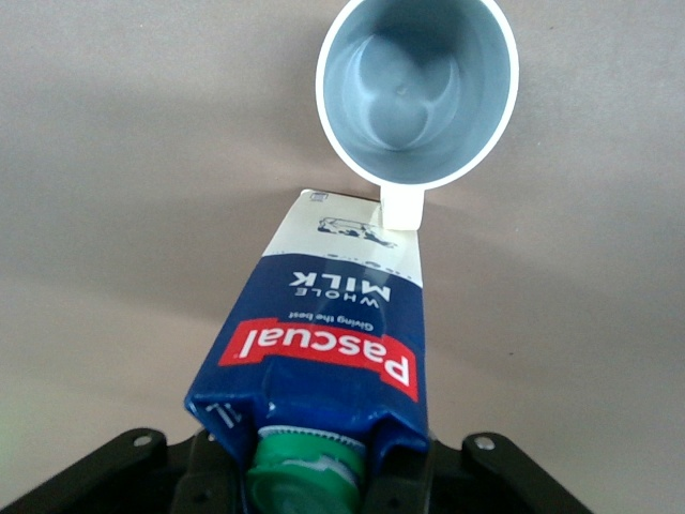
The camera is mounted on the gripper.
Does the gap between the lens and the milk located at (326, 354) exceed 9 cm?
yep
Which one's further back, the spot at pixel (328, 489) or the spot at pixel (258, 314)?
It would be the spot at pixel (258, 314).
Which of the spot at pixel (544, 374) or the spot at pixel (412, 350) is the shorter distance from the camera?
That's the spot at pixel (412, 350).
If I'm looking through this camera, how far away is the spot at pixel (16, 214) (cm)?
Depth: 29.9 cm.
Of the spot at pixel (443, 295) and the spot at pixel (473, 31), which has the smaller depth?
The spot at pixel (473, 31), it seems.
